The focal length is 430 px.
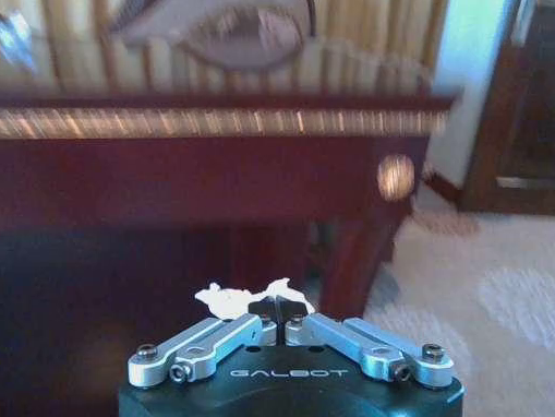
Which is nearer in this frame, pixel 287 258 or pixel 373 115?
pixel 373 115

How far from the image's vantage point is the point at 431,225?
1.949 metres

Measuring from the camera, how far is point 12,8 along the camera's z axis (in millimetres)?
2102

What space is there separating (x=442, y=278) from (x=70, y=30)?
7.016 ft

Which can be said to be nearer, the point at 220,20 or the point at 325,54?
the point at 325,54

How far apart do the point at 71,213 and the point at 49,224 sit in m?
0.037

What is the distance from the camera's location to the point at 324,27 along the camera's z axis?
2.464 metres

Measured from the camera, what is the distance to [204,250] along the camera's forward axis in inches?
38.24

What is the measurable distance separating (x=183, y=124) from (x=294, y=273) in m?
0.679

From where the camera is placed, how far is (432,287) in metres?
1.527

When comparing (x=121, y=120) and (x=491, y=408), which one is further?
(x=491, y=408)

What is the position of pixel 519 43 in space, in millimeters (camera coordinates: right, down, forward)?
(962, -659, 1742)

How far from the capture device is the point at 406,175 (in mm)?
492

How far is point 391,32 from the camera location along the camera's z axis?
8.291 ft

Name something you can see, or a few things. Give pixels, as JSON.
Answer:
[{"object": "white scrap", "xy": [238, 297]}]

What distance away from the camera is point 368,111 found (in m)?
0.444

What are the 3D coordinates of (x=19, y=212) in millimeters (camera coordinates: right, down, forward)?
(-269, 4, 427)

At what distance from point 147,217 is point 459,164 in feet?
6.305
